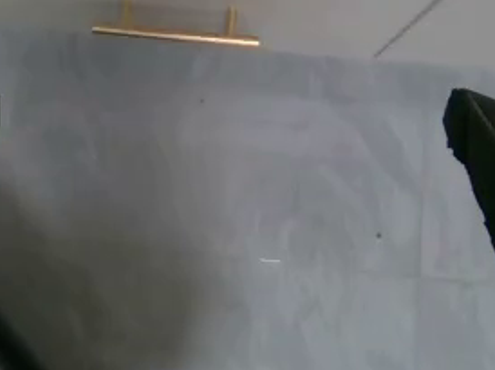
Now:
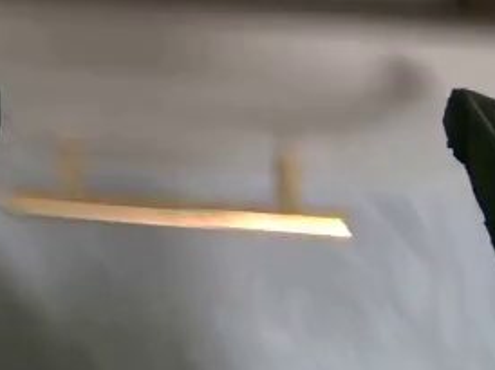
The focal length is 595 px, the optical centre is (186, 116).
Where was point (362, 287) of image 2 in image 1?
[349, 218]
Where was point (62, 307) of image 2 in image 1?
[67, 225]
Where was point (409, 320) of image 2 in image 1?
[392, 250]
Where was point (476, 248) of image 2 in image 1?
[460, 186]
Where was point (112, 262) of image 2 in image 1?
[115, 186]
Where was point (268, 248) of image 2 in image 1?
[261, 178]
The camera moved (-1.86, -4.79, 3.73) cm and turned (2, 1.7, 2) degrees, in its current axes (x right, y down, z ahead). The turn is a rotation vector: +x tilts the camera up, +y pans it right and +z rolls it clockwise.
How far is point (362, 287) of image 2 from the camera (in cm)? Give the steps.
Match in image 1: (349, 218)
Lens distortion: small
With the camera's turn undone = (349, 218) rotated by (-2, -1.7, -2) degrees = (335, 233)
Shift in y = 233 − 287 = -54 px
Pixels from centre = 233 − 116 = 117 px
Depth = (focal length × move down − pixels from centre × move ahead) ÷ shift = (595 × (-4.79) − 117 × 3.73) ÷ (-54) = (-2850.05 − 436.41) ÷ (-54) = -3286.46 ÷ (-54) = 60.9 cm
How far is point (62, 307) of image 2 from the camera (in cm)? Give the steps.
Match in image 1: (67, 225)
Lens distortion: small
With the camera's turn undone = (67, 225) rotated by (-2, -1.7, -2) degrees = (52, 252)
Shift in y = 252 − 307 = -55 px
Pixels from centre = 252 − 116 = 136 px
Depth = (focal length × move down − pixels from centre × move ahead) ÷ shift = (595 × (-4.79) − 136 × 3.73) ÷ (-55) = (-2850.05 − 507.28) ÷ (-55) = -3357.33 ÷ (-55) = 61.0 cm
